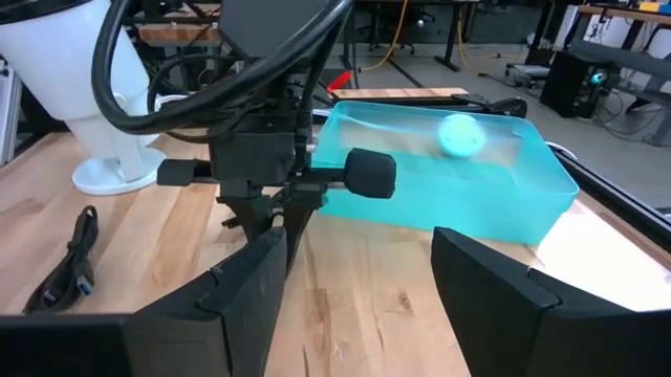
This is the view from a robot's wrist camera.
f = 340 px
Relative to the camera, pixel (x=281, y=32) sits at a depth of 0.182 m.
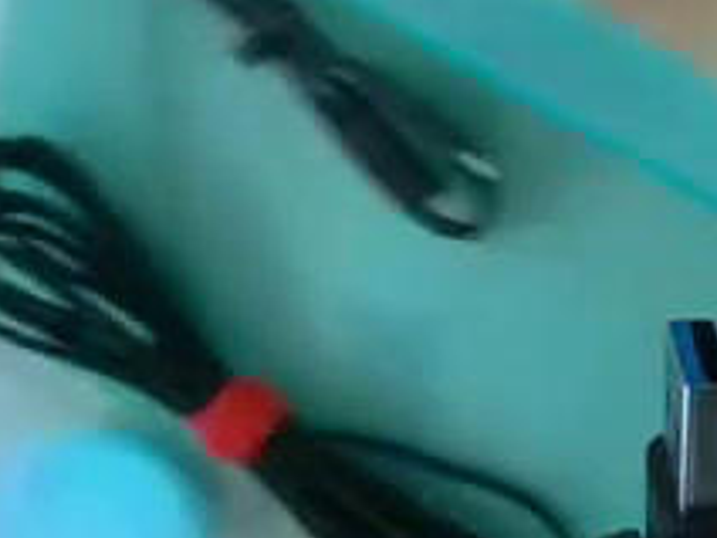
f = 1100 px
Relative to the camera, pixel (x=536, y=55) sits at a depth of 0.253 m.
